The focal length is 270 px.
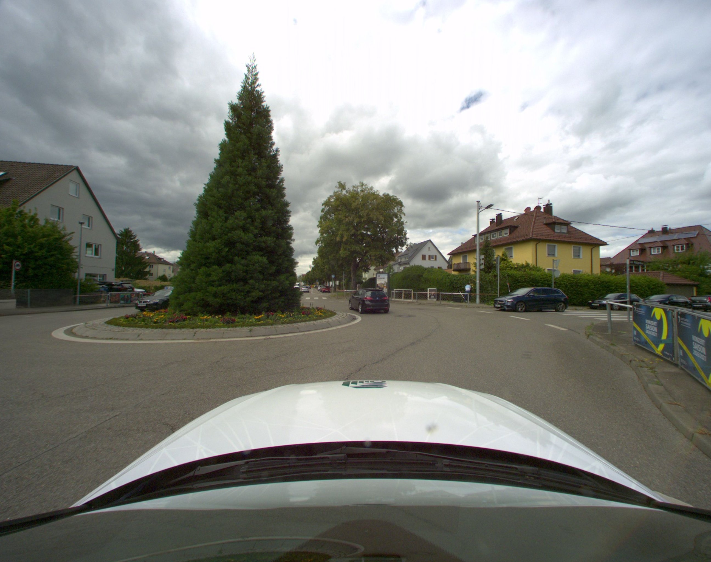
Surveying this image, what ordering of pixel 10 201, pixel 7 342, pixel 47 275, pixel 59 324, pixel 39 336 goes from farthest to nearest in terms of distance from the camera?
pixel 10 201 → pixel 47 275 → pixel 59 324 → pixel 39 336 → pixel 7 342

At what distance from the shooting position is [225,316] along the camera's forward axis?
1086 cm

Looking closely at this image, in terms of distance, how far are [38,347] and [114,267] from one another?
3116cm

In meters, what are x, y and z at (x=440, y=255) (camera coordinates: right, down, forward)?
(19.14, -5.73, 63.80)

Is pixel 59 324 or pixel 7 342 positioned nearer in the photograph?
pixel 7 342

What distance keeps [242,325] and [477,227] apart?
20.3 meters

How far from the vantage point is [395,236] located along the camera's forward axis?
3860cm

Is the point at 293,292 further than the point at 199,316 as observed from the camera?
Yes

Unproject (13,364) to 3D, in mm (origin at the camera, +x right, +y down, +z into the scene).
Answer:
(-6949, 1686, 5323)

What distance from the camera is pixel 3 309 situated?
17.1 meters

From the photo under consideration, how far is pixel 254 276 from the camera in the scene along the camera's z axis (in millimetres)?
11122

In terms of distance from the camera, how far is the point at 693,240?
3935cm

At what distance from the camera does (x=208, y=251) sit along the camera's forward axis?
34.6 ft

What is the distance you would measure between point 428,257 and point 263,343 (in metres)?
59.3

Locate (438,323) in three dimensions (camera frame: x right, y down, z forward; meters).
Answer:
(3.23, 1.81, 10.96)

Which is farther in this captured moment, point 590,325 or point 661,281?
point 661,281

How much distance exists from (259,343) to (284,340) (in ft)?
2.22

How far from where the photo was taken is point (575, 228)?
108 ft

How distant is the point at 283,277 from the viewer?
11.8 m

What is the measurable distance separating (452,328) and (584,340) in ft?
12.2

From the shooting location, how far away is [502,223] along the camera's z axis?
128 feet

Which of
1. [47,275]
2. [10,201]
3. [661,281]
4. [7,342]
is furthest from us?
[661,281]

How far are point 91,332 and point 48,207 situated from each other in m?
25.3
